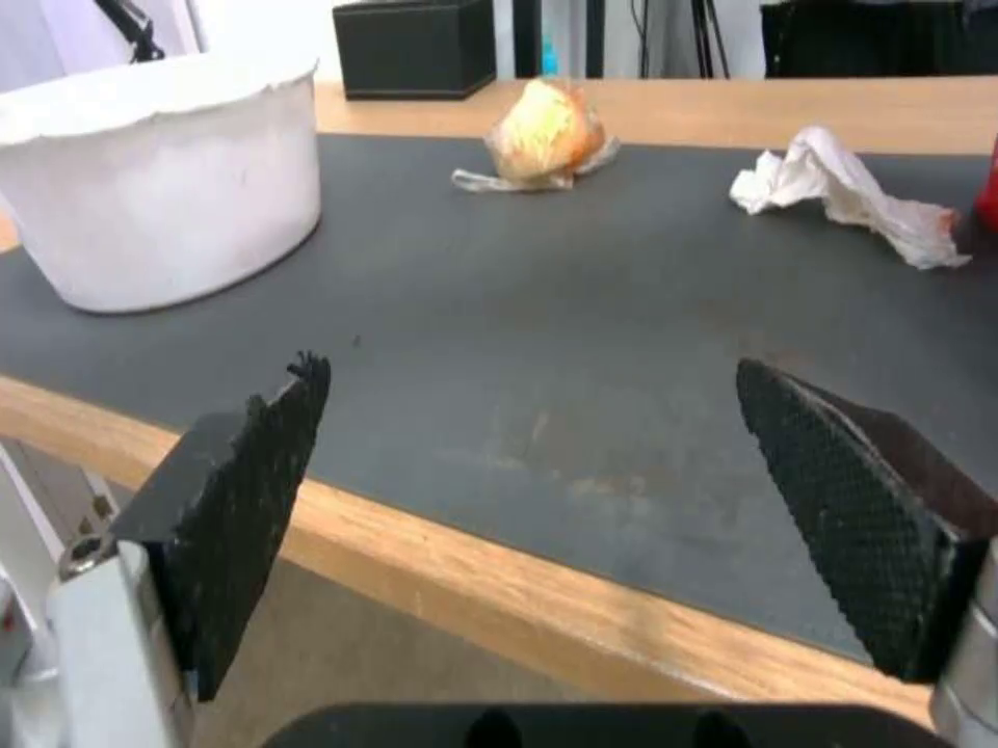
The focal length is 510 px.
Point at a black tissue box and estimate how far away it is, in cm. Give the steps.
Pixel: (416, 48)
Edges: (338, 49), (495, 49)
Size in the image = 495 - 338 = 157 px
Physical size ~ 22.7 cm
Distance = focal length * physical size / size in the image = 510 * 22.7 / 157 = 73.7 cm
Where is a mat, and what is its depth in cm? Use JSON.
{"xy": [519, 293], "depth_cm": 30.9}
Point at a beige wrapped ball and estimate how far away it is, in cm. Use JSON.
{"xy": [547, 130], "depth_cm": 40.3}
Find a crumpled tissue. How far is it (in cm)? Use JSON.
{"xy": [852, 192], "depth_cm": 31.3}
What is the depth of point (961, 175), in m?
0.374
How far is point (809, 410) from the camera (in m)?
0.096
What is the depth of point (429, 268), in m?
0.342
